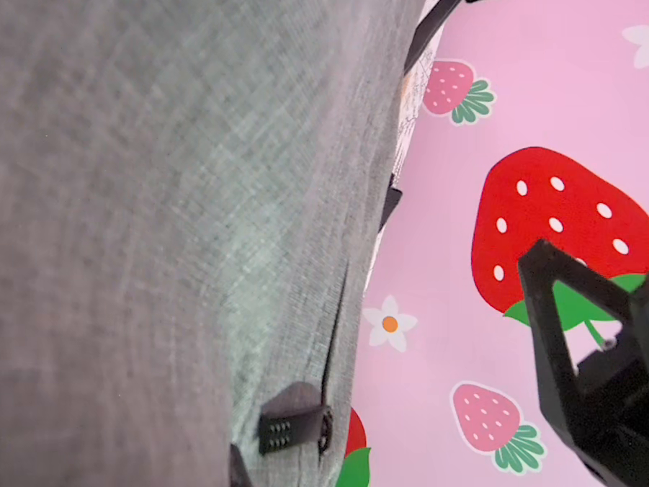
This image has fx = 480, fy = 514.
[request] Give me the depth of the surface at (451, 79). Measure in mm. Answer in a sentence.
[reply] The distance from the camera to the surface at (451, 79) is 645 mm.
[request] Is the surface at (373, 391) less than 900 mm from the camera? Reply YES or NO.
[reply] YES
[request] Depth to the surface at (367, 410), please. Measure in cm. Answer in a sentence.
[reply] The depth of the surface at (367, 410) is 65.4 cm.
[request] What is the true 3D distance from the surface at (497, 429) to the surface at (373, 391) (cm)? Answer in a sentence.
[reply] The distance of the surface at (497, 429) from the surface at (373, 391) is about 13.2 cm.
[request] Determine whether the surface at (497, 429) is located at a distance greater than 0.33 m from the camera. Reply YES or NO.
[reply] YES
